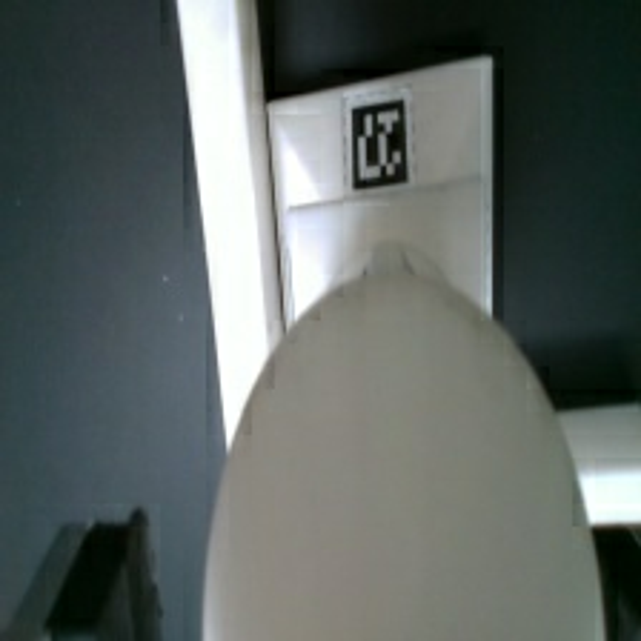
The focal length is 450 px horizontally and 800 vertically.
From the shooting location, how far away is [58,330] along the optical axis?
0.212 meters

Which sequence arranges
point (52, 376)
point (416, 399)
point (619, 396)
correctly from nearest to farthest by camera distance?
point (416, 399)
point (619, 396)
point (52, 376)

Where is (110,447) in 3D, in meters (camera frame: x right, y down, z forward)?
(-0.105, 0.036, 0.222)

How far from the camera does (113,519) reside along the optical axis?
22.9 centimetres

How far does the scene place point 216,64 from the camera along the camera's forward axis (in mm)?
153

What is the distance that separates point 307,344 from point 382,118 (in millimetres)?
113

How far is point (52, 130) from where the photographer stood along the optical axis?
19.5cm

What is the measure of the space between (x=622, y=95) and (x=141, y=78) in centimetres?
18.9

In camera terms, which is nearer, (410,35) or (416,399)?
(416,399)

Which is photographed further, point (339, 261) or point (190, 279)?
point (190, 279)

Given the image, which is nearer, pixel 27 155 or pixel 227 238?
pixel 227 238

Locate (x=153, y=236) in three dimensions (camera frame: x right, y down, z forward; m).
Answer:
(-0.076, -0.020, 0.199)

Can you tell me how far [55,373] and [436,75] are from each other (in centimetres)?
18.8

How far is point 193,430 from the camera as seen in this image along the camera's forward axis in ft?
0.708

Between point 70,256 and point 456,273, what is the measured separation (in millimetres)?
168

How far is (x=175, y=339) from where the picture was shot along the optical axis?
20.8 centimetres

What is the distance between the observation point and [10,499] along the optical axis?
23.3 cm

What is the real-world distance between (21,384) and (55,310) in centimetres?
3.1

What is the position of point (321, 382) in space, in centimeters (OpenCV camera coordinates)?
(0.0, 0.5, 6.4)

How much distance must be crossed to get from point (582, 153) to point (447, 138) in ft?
0.184

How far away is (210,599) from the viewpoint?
6.1cm

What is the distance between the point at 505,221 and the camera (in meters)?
0.183

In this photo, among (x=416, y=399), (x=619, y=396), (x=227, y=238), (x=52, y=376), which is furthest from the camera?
(x=52, y=376)
